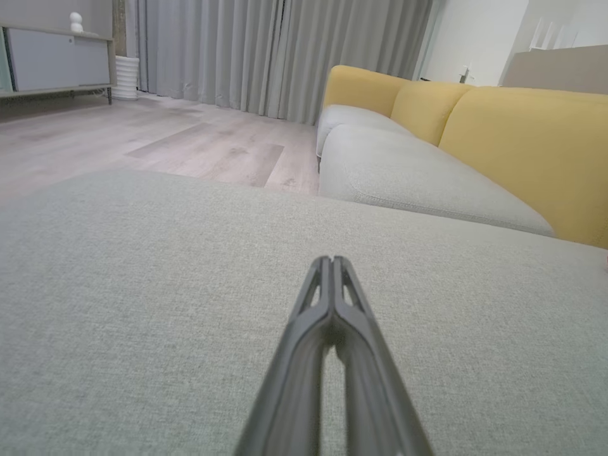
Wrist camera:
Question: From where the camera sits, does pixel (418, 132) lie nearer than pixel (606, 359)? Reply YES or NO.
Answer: NO

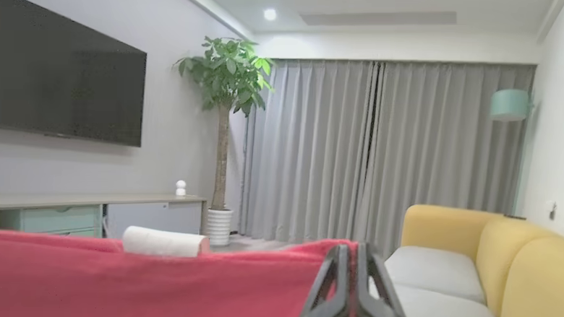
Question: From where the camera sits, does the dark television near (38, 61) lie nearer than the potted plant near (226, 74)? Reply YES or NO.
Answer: YES

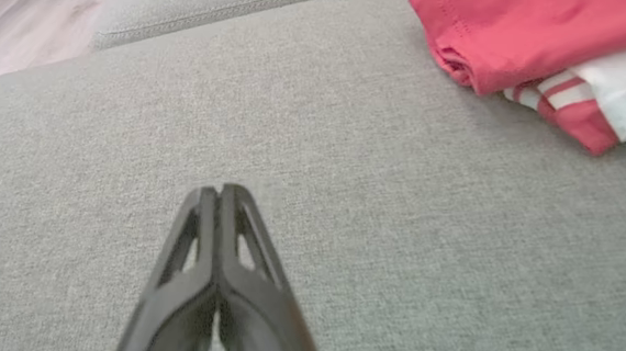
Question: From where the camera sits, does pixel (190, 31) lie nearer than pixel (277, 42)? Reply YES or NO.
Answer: NO

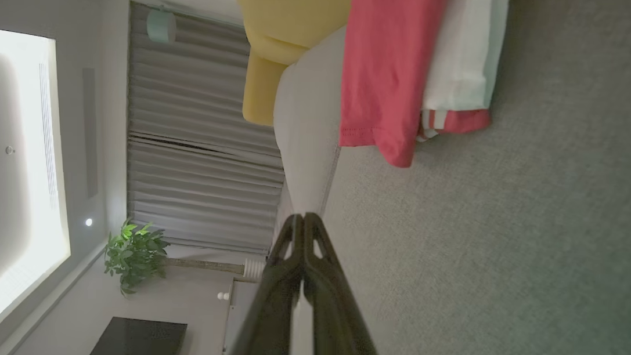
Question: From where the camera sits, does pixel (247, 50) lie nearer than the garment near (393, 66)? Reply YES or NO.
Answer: NO

